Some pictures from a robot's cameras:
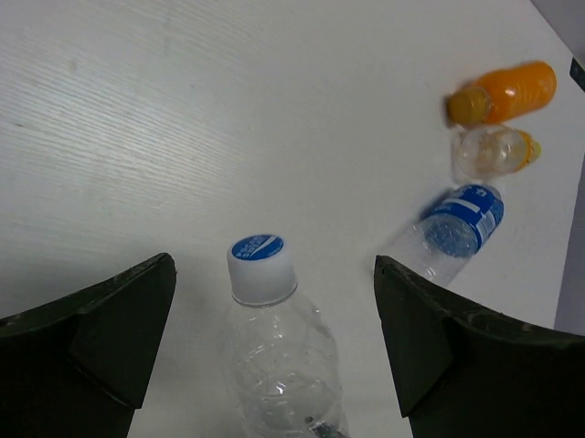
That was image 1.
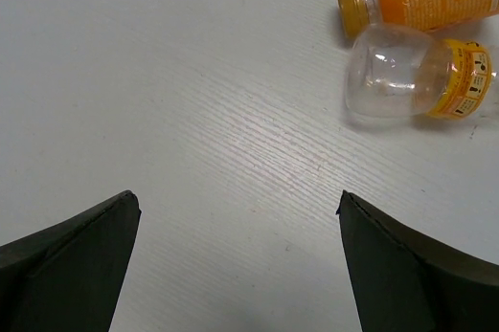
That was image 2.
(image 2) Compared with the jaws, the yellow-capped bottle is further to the right in the image.
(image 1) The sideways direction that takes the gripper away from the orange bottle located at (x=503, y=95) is left.
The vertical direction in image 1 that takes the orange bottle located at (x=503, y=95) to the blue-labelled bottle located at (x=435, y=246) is down.
